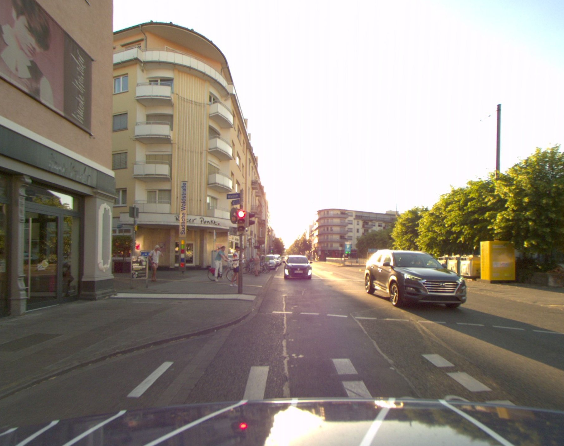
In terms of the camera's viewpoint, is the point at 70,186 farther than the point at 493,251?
No

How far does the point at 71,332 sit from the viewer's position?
5.55 meters

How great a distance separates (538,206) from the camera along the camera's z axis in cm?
1417

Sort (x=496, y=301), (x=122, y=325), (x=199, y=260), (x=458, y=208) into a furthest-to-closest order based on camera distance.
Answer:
(x=199, y=260) → (x=458, y=208) → (x=496, y=301) → (x=122, y=325)

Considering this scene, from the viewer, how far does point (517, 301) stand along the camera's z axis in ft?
36.0

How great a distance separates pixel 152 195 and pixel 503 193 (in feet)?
82.1

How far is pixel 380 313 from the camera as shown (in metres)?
7.66

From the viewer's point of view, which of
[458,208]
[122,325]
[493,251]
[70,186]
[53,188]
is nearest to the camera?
[122,325]

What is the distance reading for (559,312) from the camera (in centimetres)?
870

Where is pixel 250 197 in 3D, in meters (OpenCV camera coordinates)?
(-4.75, -3.64, 45.81)

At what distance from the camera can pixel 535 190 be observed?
14232 millimetres

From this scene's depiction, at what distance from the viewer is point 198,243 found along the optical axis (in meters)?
26.8

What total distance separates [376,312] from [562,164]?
52.1 feet

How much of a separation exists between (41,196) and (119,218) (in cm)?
1904

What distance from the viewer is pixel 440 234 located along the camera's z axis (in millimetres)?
23556

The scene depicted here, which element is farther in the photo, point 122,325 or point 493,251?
point 493,251

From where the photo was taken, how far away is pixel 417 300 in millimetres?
7447

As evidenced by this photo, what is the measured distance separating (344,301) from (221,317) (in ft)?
14.2

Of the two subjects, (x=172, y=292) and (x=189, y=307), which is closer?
(x=189, y=307)

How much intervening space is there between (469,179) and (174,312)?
2241cm

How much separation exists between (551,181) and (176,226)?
25.1m

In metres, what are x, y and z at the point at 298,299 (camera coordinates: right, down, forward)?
(0.60, 2.76, 10.01)

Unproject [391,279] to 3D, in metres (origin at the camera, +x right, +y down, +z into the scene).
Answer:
(3.24, 1.70, 8.18)
